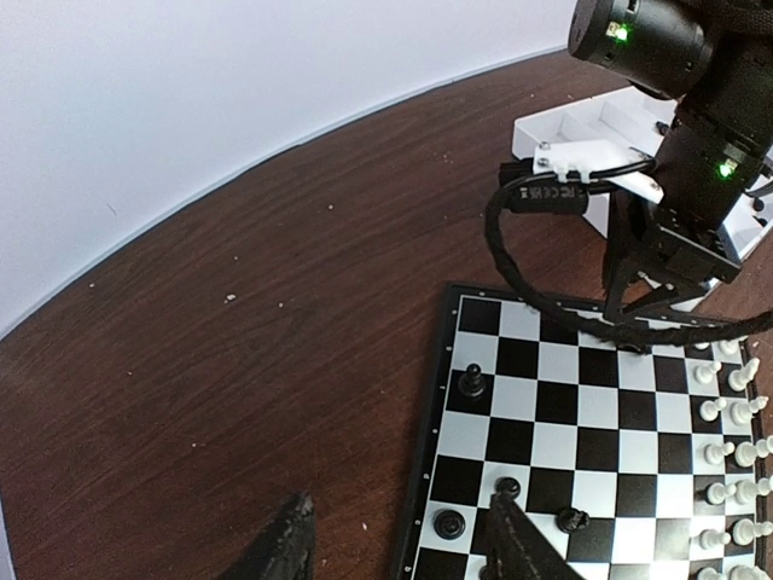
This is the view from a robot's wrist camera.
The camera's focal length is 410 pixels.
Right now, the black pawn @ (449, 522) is 0.163 meters from the gripper tips.
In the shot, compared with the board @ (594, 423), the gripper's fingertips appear lower.
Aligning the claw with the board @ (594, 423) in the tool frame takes 0.137 meters to the right and 0.097 meters down.
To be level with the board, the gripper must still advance 0.136 meters.
